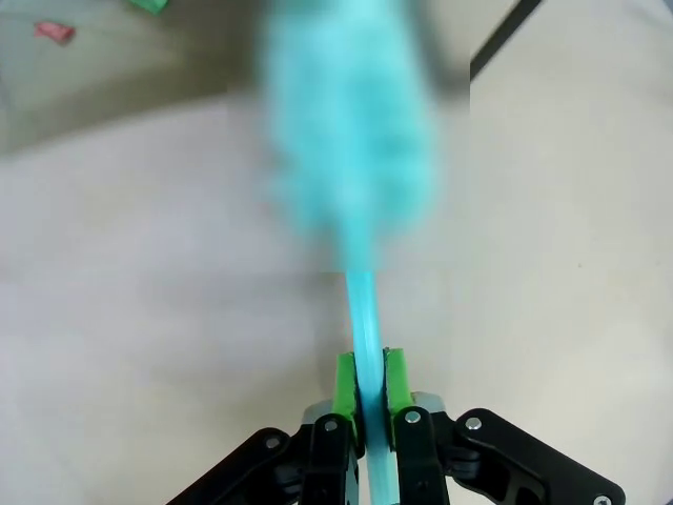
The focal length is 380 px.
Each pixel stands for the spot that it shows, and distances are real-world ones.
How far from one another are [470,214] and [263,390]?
0.156 meters

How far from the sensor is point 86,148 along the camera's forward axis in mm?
189

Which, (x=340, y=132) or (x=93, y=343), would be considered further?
(x=93, y=343)

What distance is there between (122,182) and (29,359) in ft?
0.420

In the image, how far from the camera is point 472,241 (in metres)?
0.217

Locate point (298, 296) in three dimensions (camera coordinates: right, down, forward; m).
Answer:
(-0.022, 0.019, 0.202)

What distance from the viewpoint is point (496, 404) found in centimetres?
21.4

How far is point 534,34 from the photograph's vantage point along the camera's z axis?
23.6cm

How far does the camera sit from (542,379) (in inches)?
8.65

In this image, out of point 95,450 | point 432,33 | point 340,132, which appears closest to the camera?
point 340,132

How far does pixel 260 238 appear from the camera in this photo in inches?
7.91

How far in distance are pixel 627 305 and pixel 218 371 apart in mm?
291

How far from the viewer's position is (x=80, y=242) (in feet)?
0.611

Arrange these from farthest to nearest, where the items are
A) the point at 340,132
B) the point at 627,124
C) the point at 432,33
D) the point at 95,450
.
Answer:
1. the point at 627,124
2. the point at 432,33
3. the point at 95,450
4. the point at 340,132

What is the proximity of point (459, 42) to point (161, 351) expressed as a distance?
0.271 meters

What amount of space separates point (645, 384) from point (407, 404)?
27.5 cm

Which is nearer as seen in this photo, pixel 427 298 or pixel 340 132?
pixel 340 132

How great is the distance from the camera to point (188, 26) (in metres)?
0.203

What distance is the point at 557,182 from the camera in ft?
0.751

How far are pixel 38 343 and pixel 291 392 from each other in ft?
0.530

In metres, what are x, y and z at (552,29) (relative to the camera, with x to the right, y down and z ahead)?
(0.175, -0.189, 0.240)

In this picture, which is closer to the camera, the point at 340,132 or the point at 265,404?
the point at 340,132

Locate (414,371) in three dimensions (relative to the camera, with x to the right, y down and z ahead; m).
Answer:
(0.043, 0.064, 0.208)
